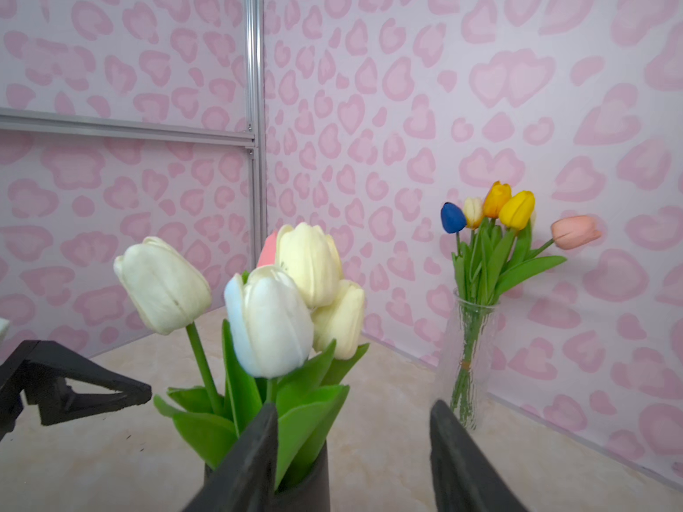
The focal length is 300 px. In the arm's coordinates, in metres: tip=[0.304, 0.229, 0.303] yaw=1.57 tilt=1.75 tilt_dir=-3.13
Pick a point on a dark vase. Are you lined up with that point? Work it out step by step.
Dark vase: at (309, 496)
Where the gripper would land if lowered straight down: below the image
Error right in the image ≈ -0.017 m
Error up in the image ≈ 0.045 m
Image right, in the arm's axes = (cos(yaw), sin(yaw)) = (cos(1.57), sin(1.57)) = (0.001, 1.000)
Image up, in the arm's axes = (-sin(yaw), cos(yaw)) = (-1.000, 0.001)
Move = error right × image right + error up × image up = -0.017 × (0.001, 1.000) + 0.045 × (-1.000, 0.001) = (-0.045, -0.017) m
Goal = tip + move = (0.304, 0.229) + (-0.045, -0.017) = (0.259, 0.212) m
Distance to move = √((-0.045)² + (-0.017)²) = 0.048 m
Lined up (within 0.02 m)? 0.048 ≥ 0.02, so no
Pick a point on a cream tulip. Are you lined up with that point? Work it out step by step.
Cream tulip: at (168, 289)
Where the gripper would land if lowered straight down: below the image
Error right in the image ≈ -0.084 m
Error up in the image ≈ 0.051 m
Image right, in the arm's axes = (cos(yaw), sin(yaw)) = (cos(1.57), sin(1.57)) = (0.001, 1.000)
Image up, in the arm's axes = (-sin(yaw), cos(yaw)) = (-1.000, 0.001)
Move = error right × image right + error up × image up = -0.084 × (0.001, 1.000) + 0.051 × (-1.000, 0.001) = (-0.051, -0.084) m
Goal = tip + move = (0.304, 0.229) + (-0.051, -0.084) = (0.253, 0.145) m
Distance to move = √((-0.051)² + (-0.084)²) = 0.098 m
Lined up (within 0.02 m)? 0.098 ≥ 0.02, so no
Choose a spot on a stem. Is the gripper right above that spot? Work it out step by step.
Stem: at (194, 346)
Where the gripper would land if lowered straight down: below the image
Error right in the image ≈ -0.081 m
Error up in the image ≈ 0.063 m
Image right, in the arm's axes = (cos(yaw), sin(yaw)) = (cos(1.57), sin(1.57)) = (0.001, 1.000)
Image up, in the arm's axes = (-sin(yaw), cos(yaw)) = (-1.000, 0.001)
Move = error right × image right + error up × image up = -0.081 × (0.001, 1.000) + 0.063 × (-1.000, 0.001) = (-0.063, -0.081) m
Goal = tip + move = (0.304, 0.229) + (-0.063, -0.081) = (0.241, 0.148) m
Distance to move = √((-0.063)² + (-0.081)²) = 0.103 m
Lined up (within 0.02 m)? 0.103 ≥ 0.02, so no
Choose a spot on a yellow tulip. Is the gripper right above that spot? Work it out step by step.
Yellow tulip: at (517, 210)
Where the gripper would land if lowered straight down: below the image
Error right in the image ≈ 0.200 m
Error up in the image ≈ 0.271 m
Image right, in the arm's axes = (cos(yaw), sin(yaw)) = (cos(1.57), sin(1.57)) = (0.001, 1.000)
Image up, in the arm's axes = (-sin(yaw), cos(yaw)) = (-1.000, 0.001)
Move = error right × image right + error up × image up = 0.200 × (0.001, 1.000) + 0.271 × (-1.000, 0.001) = (-0.271, 0.200) m
Goal = tip + move = (0.304, 0.229) + (-0.271, 0.200) = (0.033, 0.429) m
Distance to move = √((-0.271)² + 0.200²) = 0.337 m
Lined up (within 0.02 m)? 0.337 ≥ 0.02, so no
